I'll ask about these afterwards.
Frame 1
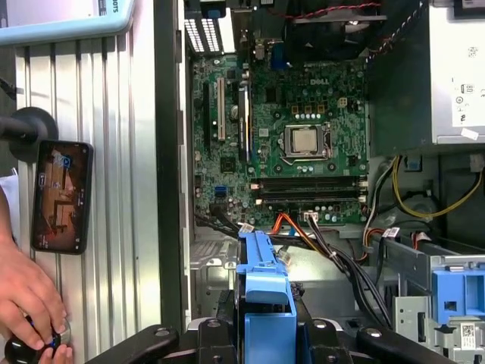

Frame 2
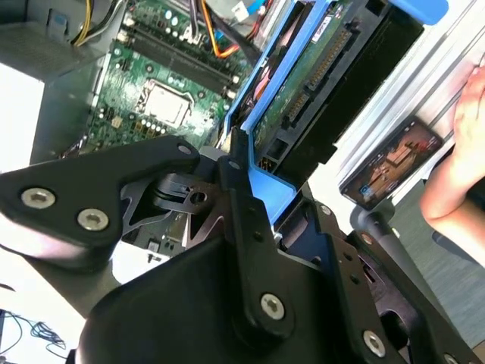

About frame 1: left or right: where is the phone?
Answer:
left
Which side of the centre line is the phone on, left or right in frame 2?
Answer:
right
